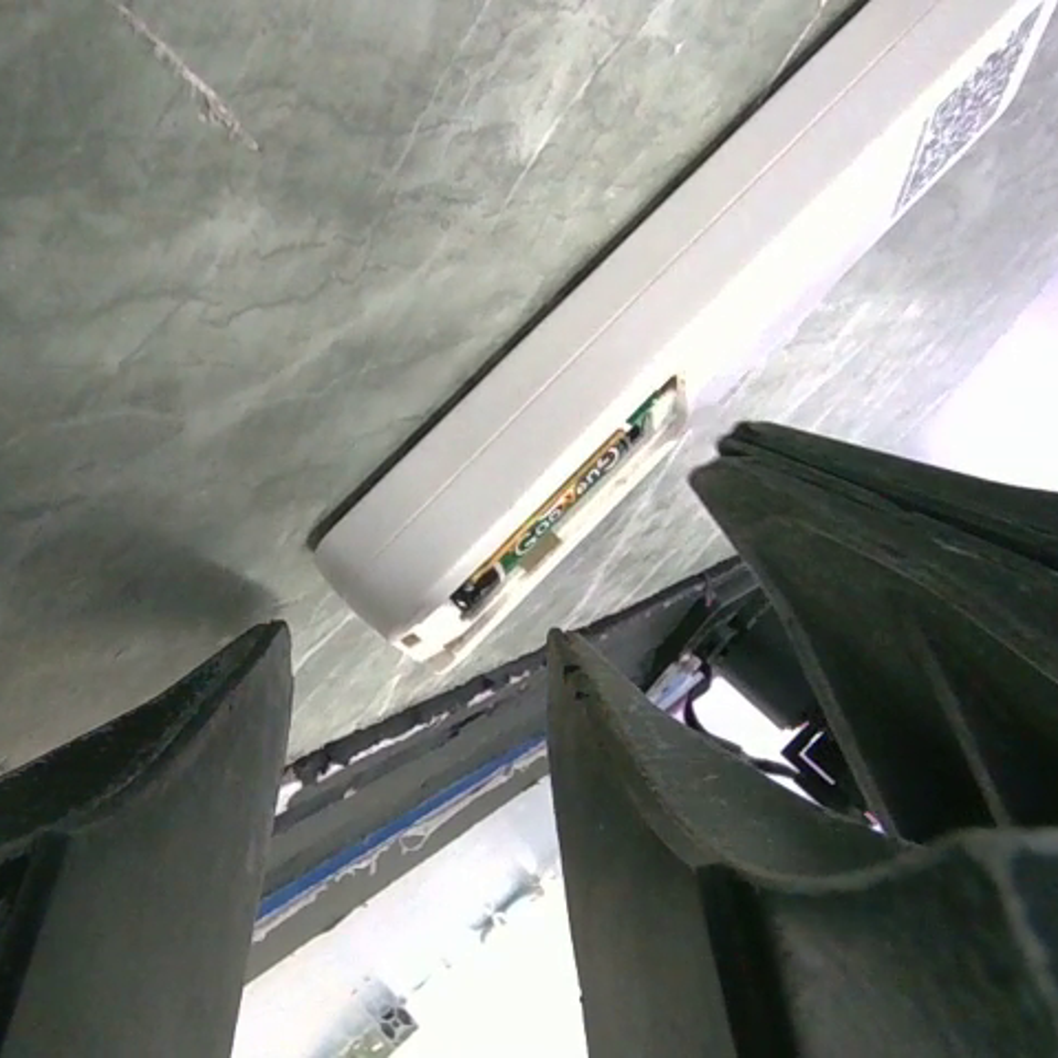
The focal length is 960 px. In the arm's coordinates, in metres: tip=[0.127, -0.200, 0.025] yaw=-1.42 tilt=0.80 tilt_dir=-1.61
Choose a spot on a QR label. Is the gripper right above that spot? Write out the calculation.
QR label: pixel (966, 115)
Where the gripper would land: (414, 646)
Gap right in the picture ≈ 0.121 m
Gap up in the picture ≈ 0.038 m
Picture right, in the arm's axes = (cos(yaw), sin(yaw)) = (cos(-1.42), sin(-1.42)) = (0.150, -0.989)
Picture up, in the arm's axes = (-sin(yaw), cos(yaw)) = (0.989, 0.150)
Move = gap right × picture right + gap up × picture up = 0.121 × (0.150, -0.989) + 0.038 × (0.989, 0.150) = (0.056, -0.114) m
Goal = tip + move = (0.127, -0.200) + (0.056, -0.114) = (0.183, -0.314) m
Distance to move = √(0.056² + (-0.114)²) = 0.127 m
Lined up (within 0.02 m)? 0.127 ≥ 0.02, so no
